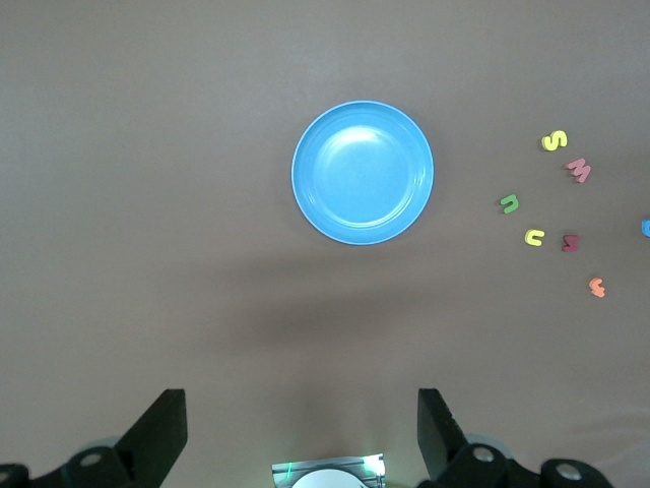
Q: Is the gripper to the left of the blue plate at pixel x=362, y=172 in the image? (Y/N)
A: Y
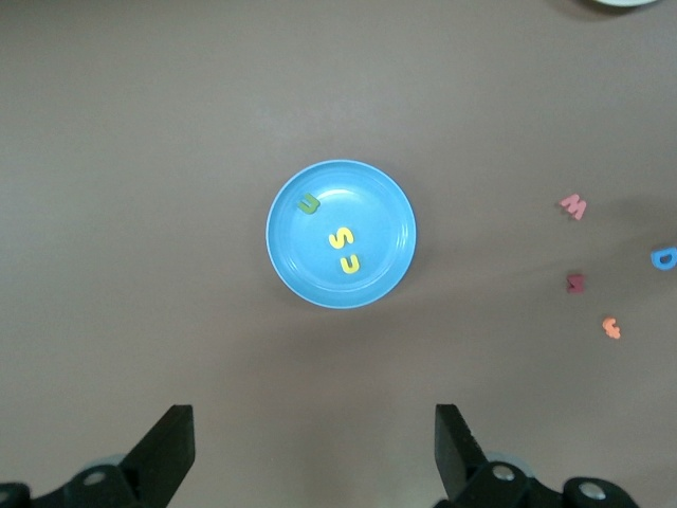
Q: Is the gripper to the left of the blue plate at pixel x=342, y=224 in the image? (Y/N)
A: Y
